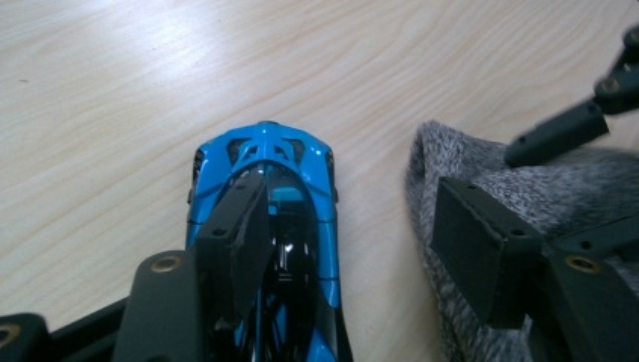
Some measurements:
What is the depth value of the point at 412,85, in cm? About 22.8 centimeters from the camera.
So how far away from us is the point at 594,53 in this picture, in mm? It's roughly 271 millimeters from the lens.
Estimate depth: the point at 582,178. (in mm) It's roughly 123 millimeters from the lens.
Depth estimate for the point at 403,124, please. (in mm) 209 millimeters.
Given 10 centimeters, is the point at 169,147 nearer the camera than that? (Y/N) N
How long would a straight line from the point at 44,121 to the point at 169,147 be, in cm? About 7.2 centimeters, straight-line.
